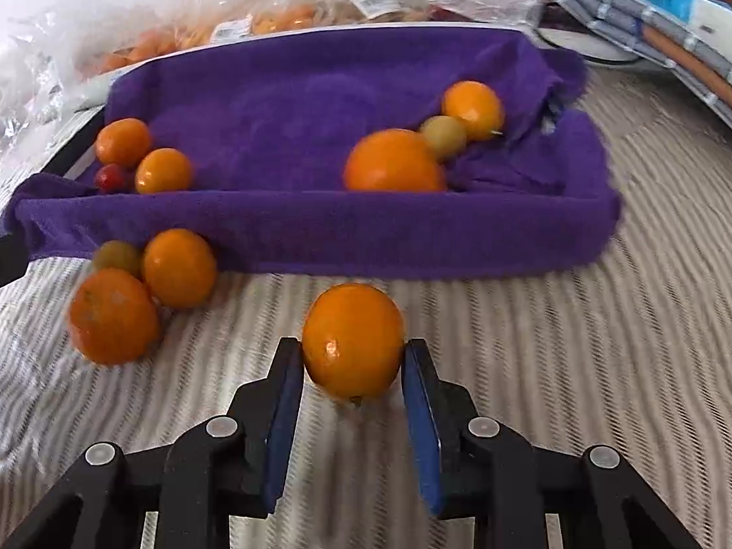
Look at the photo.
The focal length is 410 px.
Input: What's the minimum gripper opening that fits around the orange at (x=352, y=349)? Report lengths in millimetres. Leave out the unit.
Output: 29
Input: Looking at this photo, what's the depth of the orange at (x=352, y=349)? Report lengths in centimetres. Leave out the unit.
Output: 10.7
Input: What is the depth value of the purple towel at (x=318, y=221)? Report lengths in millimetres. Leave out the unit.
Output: 151
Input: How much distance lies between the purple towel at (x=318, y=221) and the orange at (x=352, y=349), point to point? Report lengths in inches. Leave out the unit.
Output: 2.3
